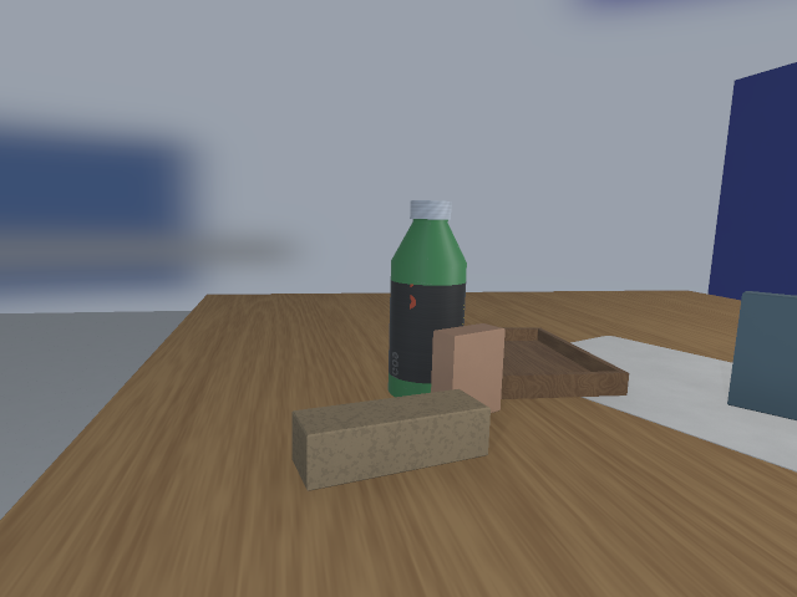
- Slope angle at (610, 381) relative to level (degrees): 90 deg
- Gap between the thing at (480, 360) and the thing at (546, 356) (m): 0.014 m
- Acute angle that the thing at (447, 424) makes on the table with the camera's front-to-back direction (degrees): 66 deg
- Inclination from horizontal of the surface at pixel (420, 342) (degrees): 90 deg
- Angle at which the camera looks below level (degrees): 9 deg
